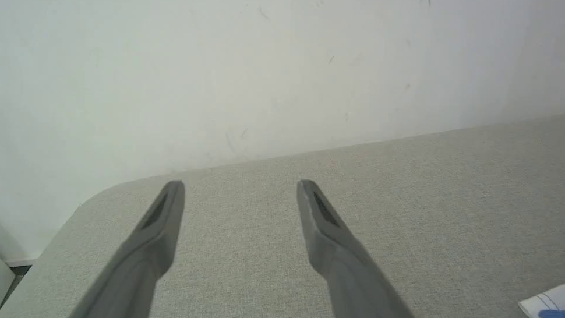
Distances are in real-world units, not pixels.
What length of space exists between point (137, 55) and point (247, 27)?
226 millimetres

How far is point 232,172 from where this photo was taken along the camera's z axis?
1.597ft

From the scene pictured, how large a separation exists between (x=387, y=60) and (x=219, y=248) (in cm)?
48.0

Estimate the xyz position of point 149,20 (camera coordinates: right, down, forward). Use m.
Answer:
(-0.248, -0.260, 0.503)

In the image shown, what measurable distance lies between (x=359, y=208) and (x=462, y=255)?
0.109 m

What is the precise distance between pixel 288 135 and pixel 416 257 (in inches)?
16.29

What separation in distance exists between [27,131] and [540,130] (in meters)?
1.002

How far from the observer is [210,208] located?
0.403m

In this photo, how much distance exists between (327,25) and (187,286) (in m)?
0.489

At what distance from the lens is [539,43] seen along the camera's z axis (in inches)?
23.24

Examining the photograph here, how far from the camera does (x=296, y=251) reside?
31.3 centimetres

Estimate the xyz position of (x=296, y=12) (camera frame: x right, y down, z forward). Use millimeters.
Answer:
(25, -269, 521)

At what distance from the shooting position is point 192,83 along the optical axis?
0.575m

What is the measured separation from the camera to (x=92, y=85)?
55.8 cm

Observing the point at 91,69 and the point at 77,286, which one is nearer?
the point at 77,286

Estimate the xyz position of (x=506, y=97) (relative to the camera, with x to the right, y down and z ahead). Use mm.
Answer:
(478, -132, 650)

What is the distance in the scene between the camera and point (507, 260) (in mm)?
278

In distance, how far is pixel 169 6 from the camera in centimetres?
49.5

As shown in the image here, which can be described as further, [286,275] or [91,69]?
[91,69]

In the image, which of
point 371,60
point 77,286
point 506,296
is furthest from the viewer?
point 371,60

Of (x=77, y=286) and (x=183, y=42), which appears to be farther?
(x=183, y=42)

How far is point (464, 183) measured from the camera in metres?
0.373

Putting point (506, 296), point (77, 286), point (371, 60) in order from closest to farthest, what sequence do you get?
point (506, 296) < point (77, 286) < point (371, 60)
